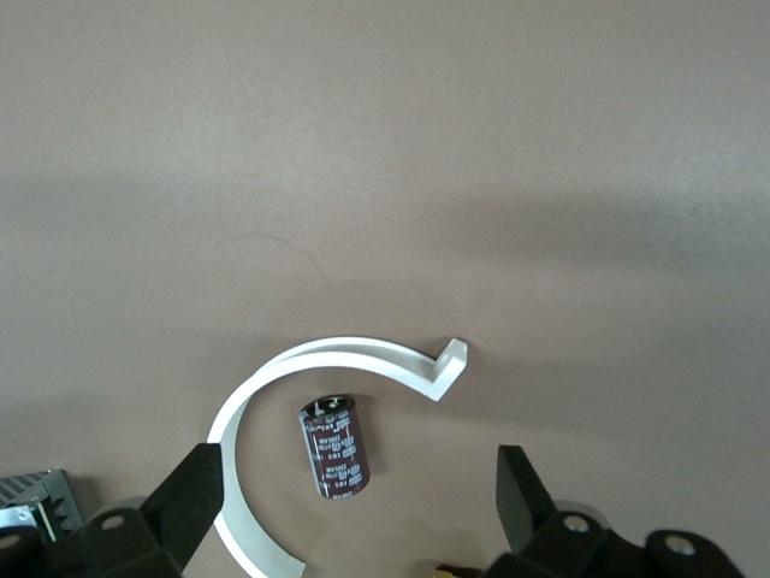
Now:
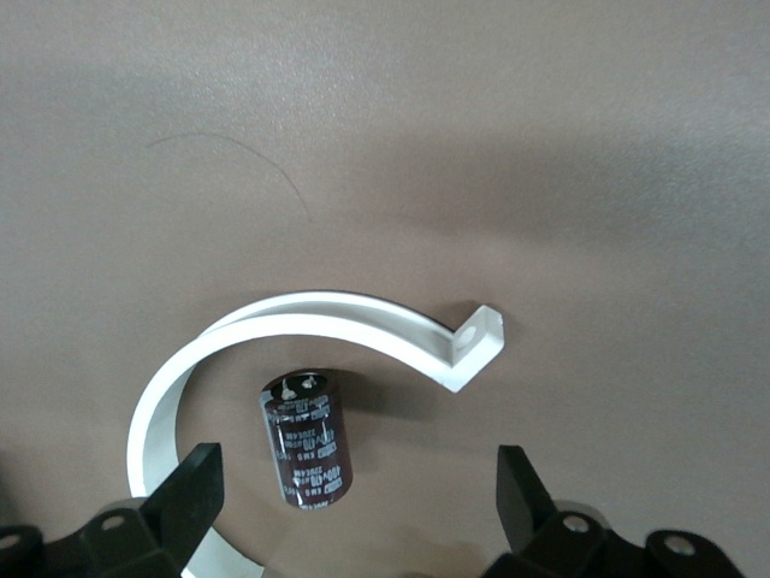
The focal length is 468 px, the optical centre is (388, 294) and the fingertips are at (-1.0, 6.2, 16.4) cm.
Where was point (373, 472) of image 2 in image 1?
[386, 472]
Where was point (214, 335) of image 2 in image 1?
[262, 373]
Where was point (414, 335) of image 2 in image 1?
[405, 362]
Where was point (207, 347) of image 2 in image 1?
[257, 383]
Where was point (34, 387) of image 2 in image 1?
[130, 423]
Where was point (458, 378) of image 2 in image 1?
[438, 390]
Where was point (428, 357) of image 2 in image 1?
[415, 376]
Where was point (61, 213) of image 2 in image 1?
[155, 294]
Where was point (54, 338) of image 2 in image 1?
[146, 385]
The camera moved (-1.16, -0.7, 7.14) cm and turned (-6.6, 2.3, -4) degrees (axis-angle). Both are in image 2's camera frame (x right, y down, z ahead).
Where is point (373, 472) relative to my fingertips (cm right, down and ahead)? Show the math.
Same point in image 1: (386, 472)
Lens distortion: small
With the camera's turn undone = (386, 472) rotated by (6.6, -2.3, 4) degrees = (357, 412)
Parallax in y = 412 - 472 = -60 px
Pixels from centre = 412 - 294 = 118 px
Depth = (focal length · move down - pixels from centre · move ahead) / parallax = (468 · (-0.7) - 118 · 7.14) / (-60) = (-327.6 - 842.52) / (-60) = -1170.12 / (-60) = 19.5 cm
Right of the camera = (x - centre x) · depth / focal length = (373 - 388) · 19.5 / 468 = -0.6 cm
Down from the camera = (y - centre y) · depth / focal length = (472 - 294) · 19.5 / 468 = 7.4 cm
Offset = (right, down, depth) - fingertips = (-0.6, 7.4, 19.5) - (-1.0, 6.2, 16.4) = (0.4, 1.2, 3.1) cm
Between the fingers? no
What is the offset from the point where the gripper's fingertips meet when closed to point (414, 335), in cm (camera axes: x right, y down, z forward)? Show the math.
Same point in image 1: (405, 362)
Lens distortion: small
With the camera's turn undone = (405, 362) rotated by (6.6, -2.3, 4) degrees = (383, 308)
Parallax in x = 383 - 414 = -31 px
Pixels from centre = 383 - 388 = -5 px
Depth = (focal length · move right - pixels from centre · move ahead) / parallax = (468 · (-1.16) - (-5) · 7.14) / (-31) = (-542.88 - (-35.7)) / (-31) = -507.18 / (-31) = 16.4 cm
Right of the camera = (x - centre x) · depth / focal length = (414 - 388) · 16.4 / 468 = 0.9 cm
Down from the camera = (y - centre y) · depth / focal length = (335 - 294) · 16.4 / 468 = 1.4 cm
Offset = (right, down, depth) - fingertips = (0.9, 1.4, 16.4) - (-1.0, 6.2, 16.4) = (1.9, -4.8, 0.0) cm
Between the fingers? no
